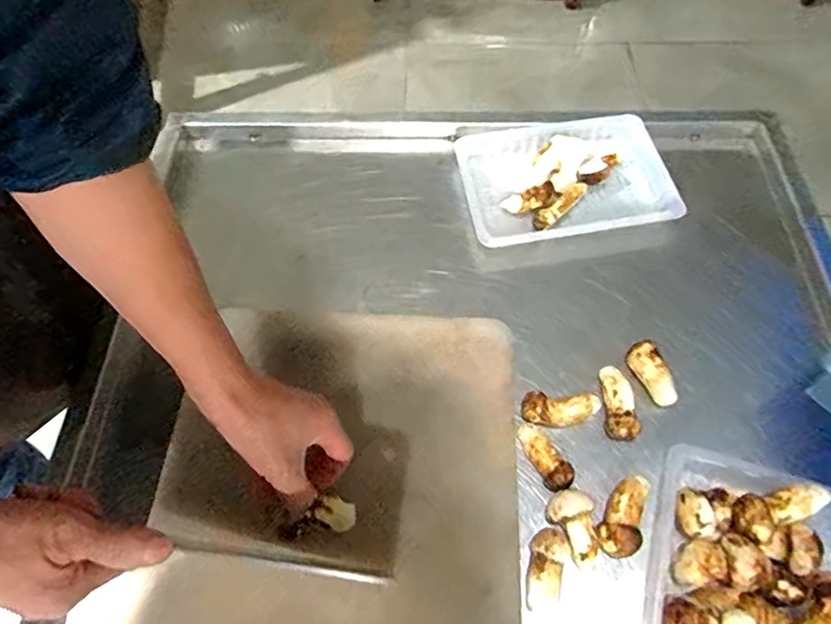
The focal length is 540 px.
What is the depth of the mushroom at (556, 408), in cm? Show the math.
Endpoints: (520, 407), (599, 409)
True size ≈ 6.7 cm
Size in pixels = √((599 − 520)² + (409 − 407)²) = 79 px
Depth = focal length × true size / size in pixels = 540 × 6.7 / 79 = 45.8 cm
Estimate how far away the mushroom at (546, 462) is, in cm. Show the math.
Endpoints: (524, 423), (567, 489)
True size ≈ 6.4 cm
Size in pixels = √((567 − 524)² + (489 − 423)²) = 79 px
Depth = focal length × true size / size in pixels = 540 × 6.4 / 79 = 43.7 cm
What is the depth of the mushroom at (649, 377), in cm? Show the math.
Endpoints: (634, 343), (672, 405)
True size ≈ 6.3 cm
Size in pixels = √((672 − 634)² + (405 − 343)²) = 73 px
Depth = focal length × true size / size in pixels = 540 × 6.3 / 73 = 46.6 cm
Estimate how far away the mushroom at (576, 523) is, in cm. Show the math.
Endpoints: (570, 488), (579, 566)
True size ≈ 6.0 cm
Size in pixels = √((579 − 570)² + (566 − 488)²) = 79 px
Depth = focal length × true size / size in pixels = 540 × 6.0 / 79 = 41.0 cm
